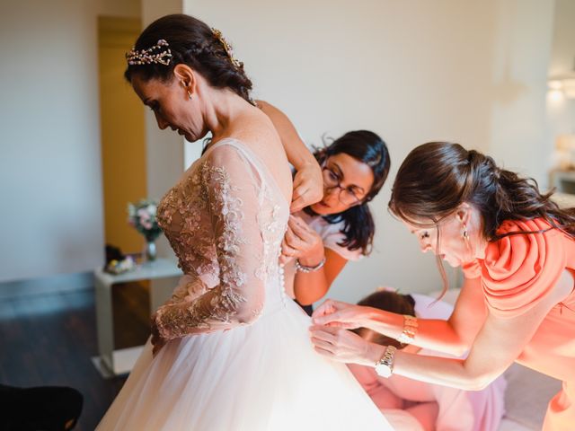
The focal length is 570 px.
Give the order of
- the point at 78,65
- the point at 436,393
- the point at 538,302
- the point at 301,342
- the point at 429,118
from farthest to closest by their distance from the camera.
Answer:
the point at 78,65, the point at 429,118, the point at 436,393, the point at 301,342, the point at 538,302

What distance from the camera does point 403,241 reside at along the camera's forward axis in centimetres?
344

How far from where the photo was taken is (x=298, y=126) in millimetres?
2928

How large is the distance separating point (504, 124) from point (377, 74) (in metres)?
1.08

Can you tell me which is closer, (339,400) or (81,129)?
(339,400)

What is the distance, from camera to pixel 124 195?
5.94 m

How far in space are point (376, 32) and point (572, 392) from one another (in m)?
2.31

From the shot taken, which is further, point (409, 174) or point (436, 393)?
point (436, 393)

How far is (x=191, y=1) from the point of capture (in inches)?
99.7

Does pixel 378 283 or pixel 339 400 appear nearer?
pixel 339 400

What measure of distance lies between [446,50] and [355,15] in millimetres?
678

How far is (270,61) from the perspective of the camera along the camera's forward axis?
2.79 meters

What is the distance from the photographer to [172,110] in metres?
1.22

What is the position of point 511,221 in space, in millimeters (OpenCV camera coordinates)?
(447, 12, 1135)

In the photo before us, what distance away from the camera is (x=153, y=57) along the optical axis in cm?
117

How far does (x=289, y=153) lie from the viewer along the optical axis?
160cm

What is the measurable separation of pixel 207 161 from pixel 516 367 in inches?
75.0

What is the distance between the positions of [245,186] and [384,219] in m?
2.38

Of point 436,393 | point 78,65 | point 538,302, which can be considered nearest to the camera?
point 538,302

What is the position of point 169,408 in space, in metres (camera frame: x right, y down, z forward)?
(-0.26, 0.42, 1.23)

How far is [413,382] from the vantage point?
2.05 metres

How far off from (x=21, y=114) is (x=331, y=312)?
12.8 ft

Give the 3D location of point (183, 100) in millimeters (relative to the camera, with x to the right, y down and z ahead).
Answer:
(-220, -245, 1209)
